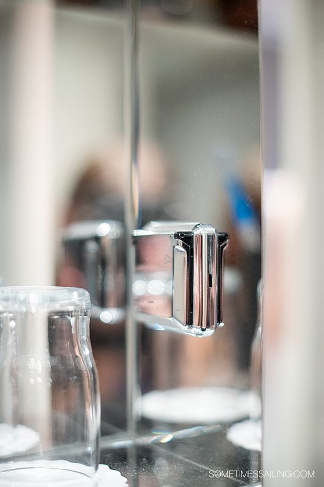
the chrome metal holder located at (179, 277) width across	2.2 in
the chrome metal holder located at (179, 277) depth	24.7 in
